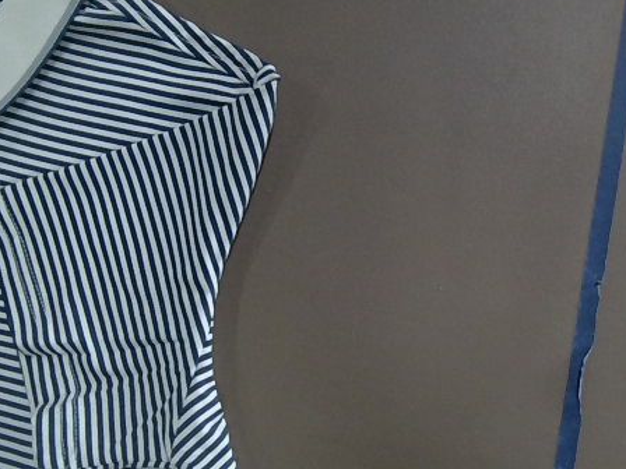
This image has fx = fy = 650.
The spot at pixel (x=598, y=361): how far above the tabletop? About 0.0 cm.
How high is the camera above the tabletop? About 34.1 cm.
